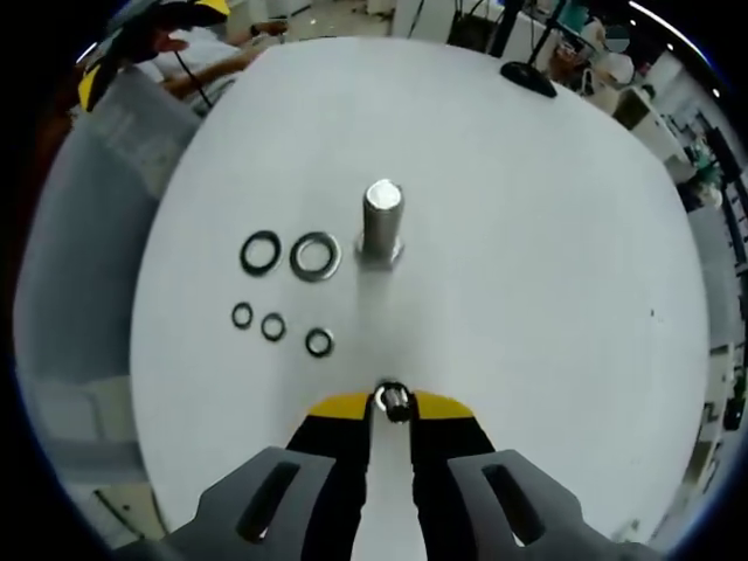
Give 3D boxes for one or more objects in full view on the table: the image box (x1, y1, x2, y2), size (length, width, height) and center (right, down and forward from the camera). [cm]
1. large silver bolt: [356, 179, 404, 269]; [2.2, 2.2, 6.6]; [0.3, -2.3, 13.3] cm

